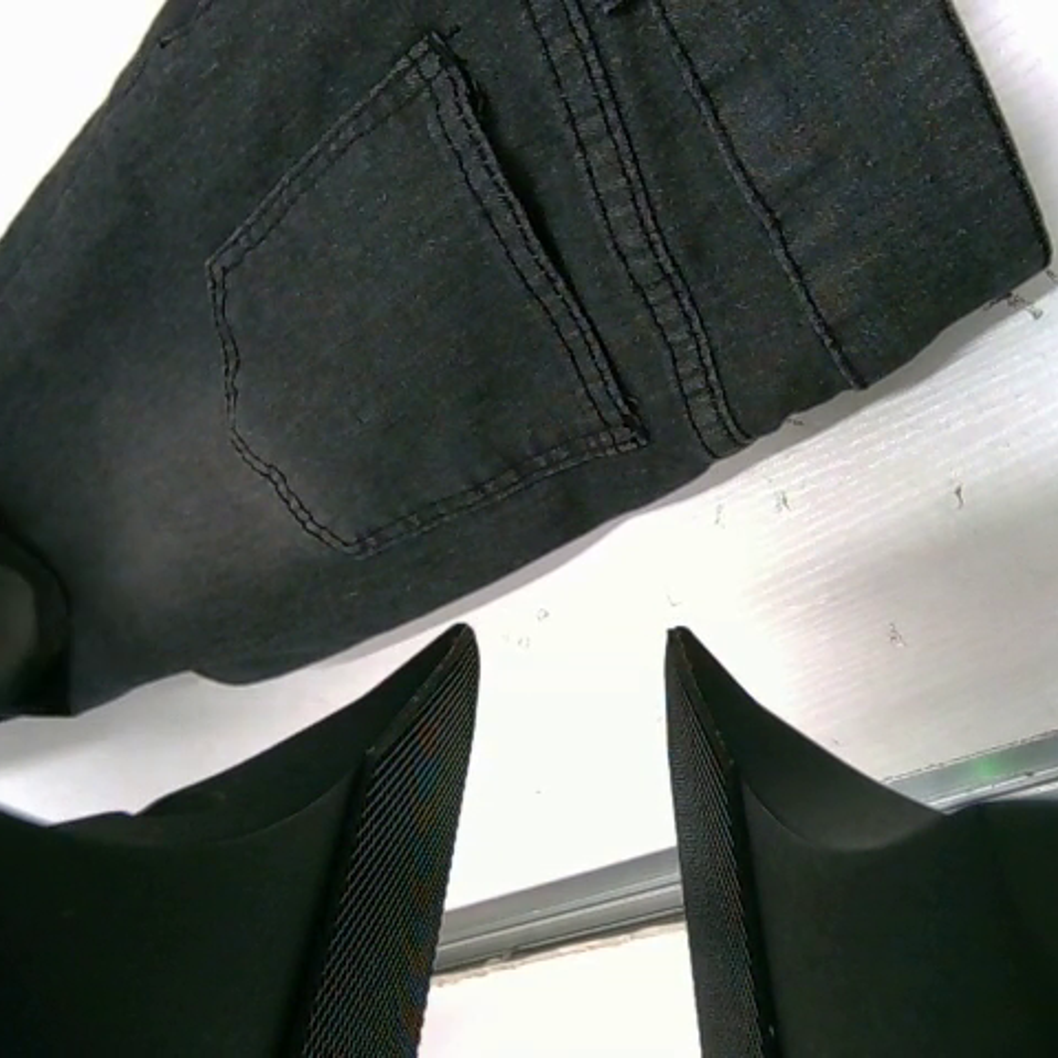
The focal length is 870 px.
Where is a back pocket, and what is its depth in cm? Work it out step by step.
Position in the image: (415, 364)
Opposite edges: (299, 162), (474, 508)
Size in pixels = √((474 - 299)² + (508 - 162)²) = 388 px
True size ≈ 11.4 cm
Depth = focal length × true size / size in pixels = 870 × 11.4 / 388 = 25.6 cm
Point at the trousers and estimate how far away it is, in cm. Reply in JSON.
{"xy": [386, 292], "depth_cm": 24.9}
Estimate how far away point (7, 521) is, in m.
0.372
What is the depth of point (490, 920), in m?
0.388
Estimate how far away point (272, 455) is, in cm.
28.4
